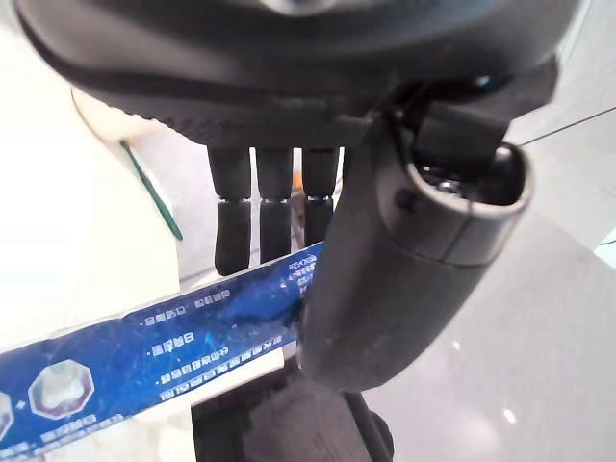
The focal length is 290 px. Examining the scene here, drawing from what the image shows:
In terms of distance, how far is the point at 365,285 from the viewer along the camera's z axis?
60 mm

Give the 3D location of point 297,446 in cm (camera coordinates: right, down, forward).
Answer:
(-2.6, 46.2, 64.2)

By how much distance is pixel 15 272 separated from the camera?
207 mm

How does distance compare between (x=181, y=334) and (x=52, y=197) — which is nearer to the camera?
(x=181, y=334)

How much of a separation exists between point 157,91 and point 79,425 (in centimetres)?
9.2

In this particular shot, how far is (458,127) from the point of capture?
4.6 cm

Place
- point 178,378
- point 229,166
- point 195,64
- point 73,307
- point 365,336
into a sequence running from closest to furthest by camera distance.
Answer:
point 195,64
point 365,336
point 178,378
point 229,166
point 73,307

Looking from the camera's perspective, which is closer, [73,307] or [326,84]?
[326,84]

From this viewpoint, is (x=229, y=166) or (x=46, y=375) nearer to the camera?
(x=46, y=375)

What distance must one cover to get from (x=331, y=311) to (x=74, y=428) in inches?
3.14

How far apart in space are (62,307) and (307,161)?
23.3 centimetres

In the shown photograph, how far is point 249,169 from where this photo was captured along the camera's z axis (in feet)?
0.443

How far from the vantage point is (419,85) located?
0.149 ft

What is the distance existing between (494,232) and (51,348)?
113 millimetres

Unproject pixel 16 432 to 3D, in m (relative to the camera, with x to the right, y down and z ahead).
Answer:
(-0.076, 0.050, 0.072)

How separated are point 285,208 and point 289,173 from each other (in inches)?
0.72

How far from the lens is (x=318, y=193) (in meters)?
0.136

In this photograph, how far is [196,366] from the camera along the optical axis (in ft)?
0.316

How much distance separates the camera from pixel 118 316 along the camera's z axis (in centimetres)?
9.0

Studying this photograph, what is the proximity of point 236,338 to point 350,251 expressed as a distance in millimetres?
63

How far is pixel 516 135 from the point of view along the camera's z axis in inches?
29.36

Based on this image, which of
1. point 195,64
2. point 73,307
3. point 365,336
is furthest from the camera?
point 73,307

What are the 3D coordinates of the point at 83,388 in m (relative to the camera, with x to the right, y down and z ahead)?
(-0.064, 0.042, 0.081)
